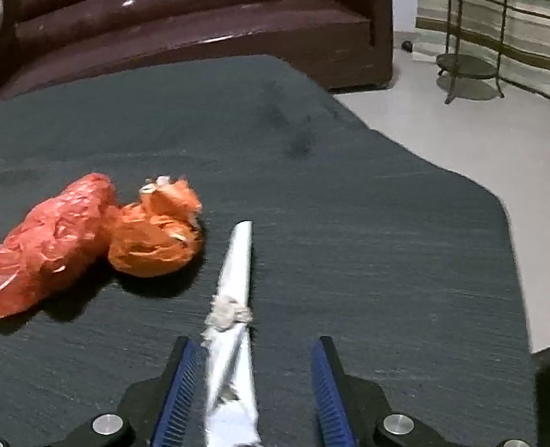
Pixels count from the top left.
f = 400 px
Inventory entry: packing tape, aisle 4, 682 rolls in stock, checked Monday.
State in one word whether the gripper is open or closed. Open
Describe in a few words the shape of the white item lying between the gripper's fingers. Long, narrow strip
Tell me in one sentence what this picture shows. Two crumpled plastic bags, one red and one orange, and a narrow white item lie on a dark table in front of a gripper, with a dark red sofa behind.
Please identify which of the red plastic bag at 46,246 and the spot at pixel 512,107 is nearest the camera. The red plastic bag at 46,246.
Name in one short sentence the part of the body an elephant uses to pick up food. An elephant picks up food with its trunk.
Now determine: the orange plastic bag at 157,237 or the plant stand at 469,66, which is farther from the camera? It's the plant stand.
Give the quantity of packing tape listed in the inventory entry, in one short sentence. The entry lists 682 rolls of packing tape.
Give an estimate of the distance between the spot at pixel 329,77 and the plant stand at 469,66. They're about 60.0 centimeters apart.
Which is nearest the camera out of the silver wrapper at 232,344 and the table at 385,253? Looks like the silver wrapper.
